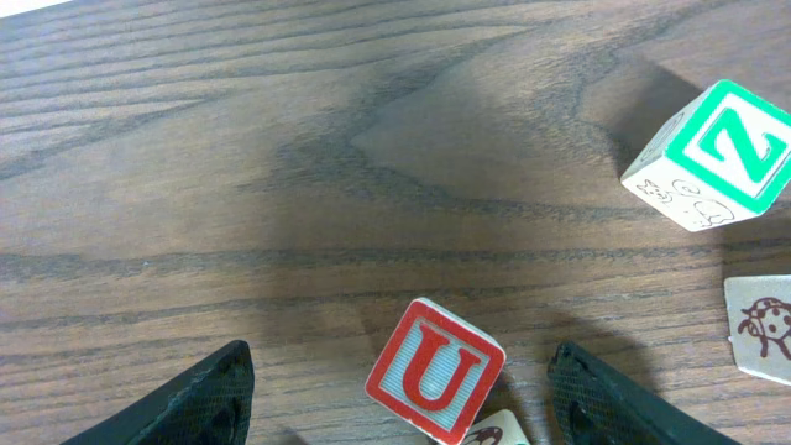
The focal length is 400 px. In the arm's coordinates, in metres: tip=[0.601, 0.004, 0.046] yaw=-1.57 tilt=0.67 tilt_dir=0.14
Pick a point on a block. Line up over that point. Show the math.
Block: at (440, 362)
Going straight down, the gripper lands at: (401, 356)
Gap right in the picture ≈ 0.011 m
Gap up in the picture ≈ -0.002 m
Picture right, in the arm's axes = (cos(yaw), sin(yaw)) = (cos(-1.57), sin(-1.57)) = (0.001, -1.000)
Picture up, in the arm's axes = (-sin(yaw), cos(yaw)) = (1.000, 0.001)
Move = gap right × picture right + gap up × picture up = 0.011 × (0.001, -1.000) + (-0.002) × (1.000, 0.001) = (-0.002, -0.011) m
New position = tip + move = (0.601, 0.004) + (-0.002, -0.011) = (0.599, -0.007) m
Length of the move = √((-0.002)² + (-0.011)²) = 0.011 m
Lined up before moving (within 0.02 m)? 0.011 < 0.02, so yes
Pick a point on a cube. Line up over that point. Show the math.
Cube: at (757, 294)
Going straight down, the gripper lands at: (401, 356)
Gap right in the picture ≈ 0.104 m
Gap up in the picture ≈ 0.017 m
Picture right, in the arm's axes = (cos(yaw), sin(yaw)) = (cos(-1.57), sin(-1.57)) = (0.001, -1.000)
Picture up, in the arm's axes = (-sin(yaw), cos(yaw)) = (1.000, 0.001)
Move = gap right × picture right + gap up × picture up = 0.104 × (0.001, -1.000) + 0.017 × (1.000, 0.001) = (0.017, -0.104) m
New position = tip + move = (0.601, 0.004) + (0.017, -0.104) = (0.618, -0.100) m
Length of the move = √(0.017² + (-0.104)²) = 0.105 m
Lined up before moving (within 0.02 m)? 0.105 ≥ 0.02, so no
